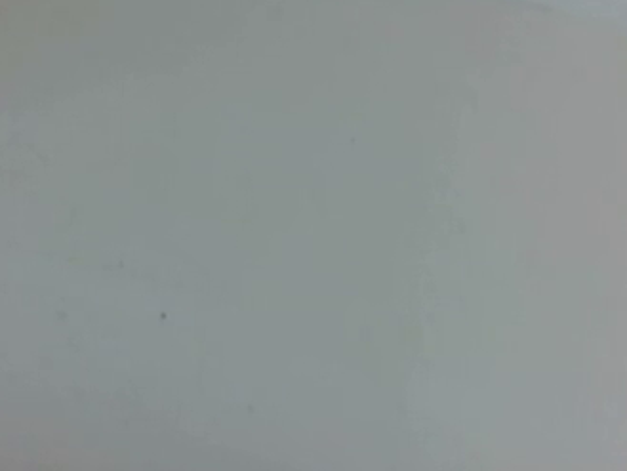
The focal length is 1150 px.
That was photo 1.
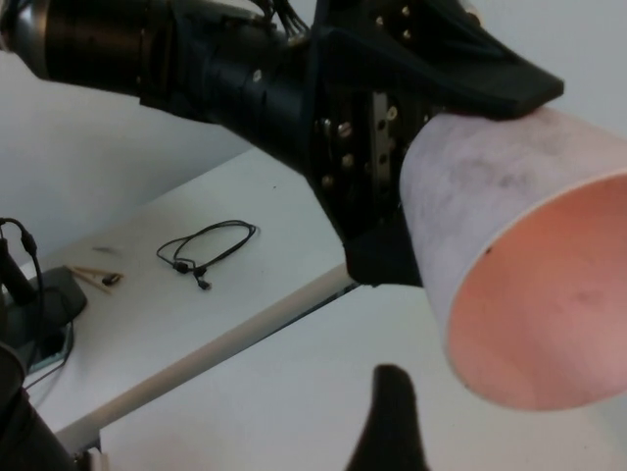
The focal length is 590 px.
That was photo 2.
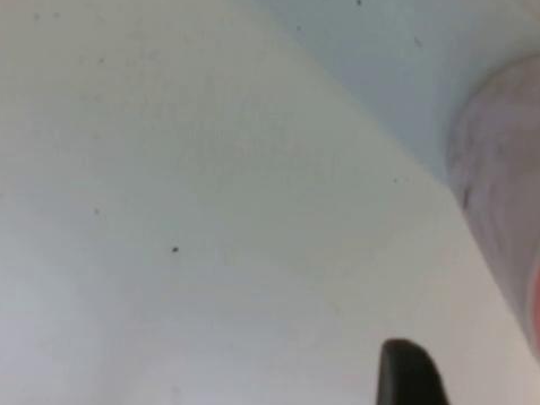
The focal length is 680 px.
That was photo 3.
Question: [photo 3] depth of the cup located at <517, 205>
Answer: 15.2 cm

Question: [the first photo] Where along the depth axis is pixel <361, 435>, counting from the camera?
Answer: 31.8 cm

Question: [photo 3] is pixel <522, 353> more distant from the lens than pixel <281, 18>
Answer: Yes

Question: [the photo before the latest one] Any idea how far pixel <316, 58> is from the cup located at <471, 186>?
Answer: 7.5 cm

